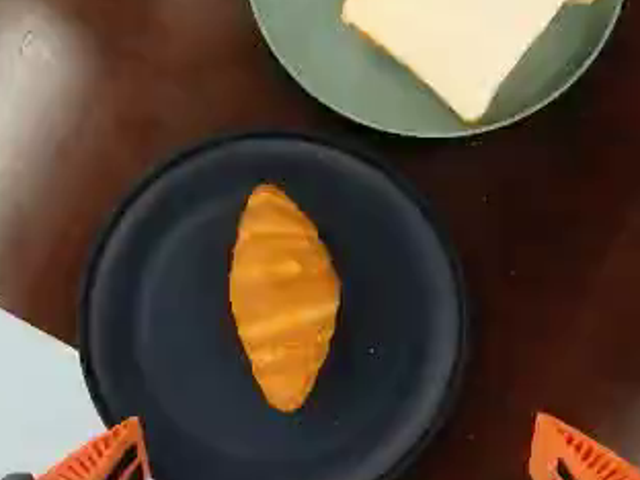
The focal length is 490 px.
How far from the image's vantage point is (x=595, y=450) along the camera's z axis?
0.139 meters

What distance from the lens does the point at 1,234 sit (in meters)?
0.362

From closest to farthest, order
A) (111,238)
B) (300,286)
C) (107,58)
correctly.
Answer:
(300,286)
(111,238)
(107,58)

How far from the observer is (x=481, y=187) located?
0.346 meters

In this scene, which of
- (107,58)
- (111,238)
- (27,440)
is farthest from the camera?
(27,440)

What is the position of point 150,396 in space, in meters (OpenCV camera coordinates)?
(-0.115, 0.107, 0.325)

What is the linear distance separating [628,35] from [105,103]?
36.8 centimetres

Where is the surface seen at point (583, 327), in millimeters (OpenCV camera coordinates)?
(180, 59, 323)

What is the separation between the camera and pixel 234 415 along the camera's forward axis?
32.2 cm

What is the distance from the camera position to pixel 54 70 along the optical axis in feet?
1.254

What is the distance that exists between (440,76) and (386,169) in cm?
6.4

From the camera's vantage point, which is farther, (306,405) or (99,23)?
(99,23)

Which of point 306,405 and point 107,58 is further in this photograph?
point 107,58

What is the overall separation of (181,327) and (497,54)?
267 millimetres

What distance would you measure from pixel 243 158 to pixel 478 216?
6.51 inches

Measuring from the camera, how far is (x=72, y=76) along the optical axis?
38.0 cm

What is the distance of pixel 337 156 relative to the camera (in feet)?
1.118

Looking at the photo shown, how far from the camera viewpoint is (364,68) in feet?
1.180

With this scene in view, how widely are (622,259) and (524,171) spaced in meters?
0.090

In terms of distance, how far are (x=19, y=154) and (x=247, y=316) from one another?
0.215 metres

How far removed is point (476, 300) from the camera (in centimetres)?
33.1

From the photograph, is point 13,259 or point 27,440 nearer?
point 13,259

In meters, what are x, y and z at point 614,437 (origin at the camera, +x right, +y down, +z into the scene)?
(0.200, 0.133, 0.307)
